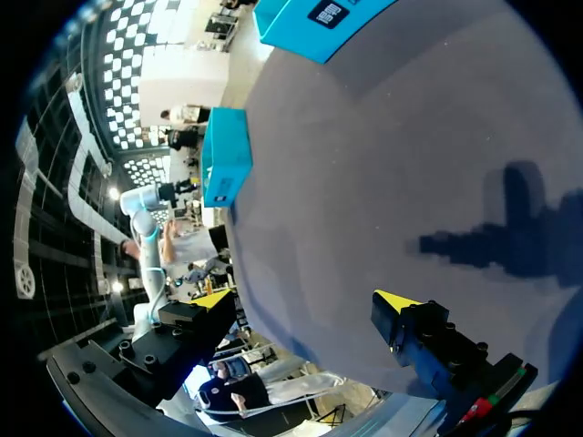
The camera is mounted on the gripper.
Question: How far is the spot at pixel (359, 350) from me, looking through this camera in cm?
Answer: 29.8 centimeters

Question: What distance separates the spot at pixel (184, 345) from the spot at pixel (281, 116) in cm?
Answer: 50.2 centimeters

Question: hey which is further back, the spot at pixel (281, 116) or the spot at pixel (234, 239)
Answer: the spot at pixel (234, 239)

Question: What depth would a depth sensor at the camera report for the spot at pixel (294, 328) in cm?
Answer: 49.6 centimeters

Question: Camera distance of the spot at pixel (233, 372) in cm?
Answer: 267.0 centimeters

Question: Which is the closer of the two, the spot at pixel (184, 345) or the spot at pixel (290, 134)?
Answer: the spot at pixel (184, 345)

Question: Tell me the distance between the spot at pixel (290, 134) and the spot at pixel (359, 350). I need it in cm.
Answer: 48.4 centimeters

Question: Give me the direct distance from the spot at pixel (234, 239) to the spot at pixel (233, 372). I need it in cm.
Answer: 345.3 centimeters

